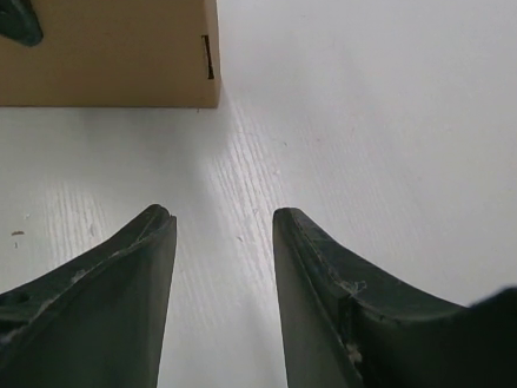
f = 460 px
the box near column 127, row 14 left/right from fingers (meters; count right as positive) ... -0.058
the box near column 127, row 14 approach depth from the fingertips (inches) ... 6.1
